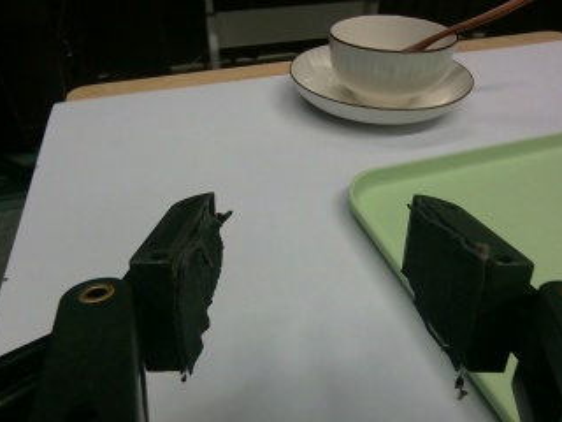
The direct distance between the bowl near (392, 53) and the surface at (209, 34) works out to 1502mm.
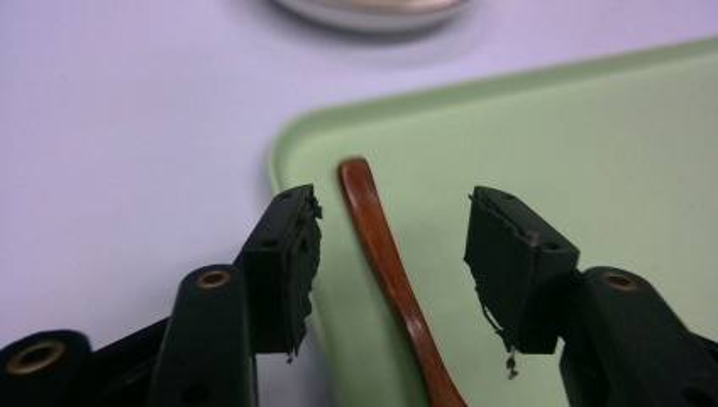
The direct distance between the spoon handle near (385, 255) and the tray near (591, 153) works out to 139mm.
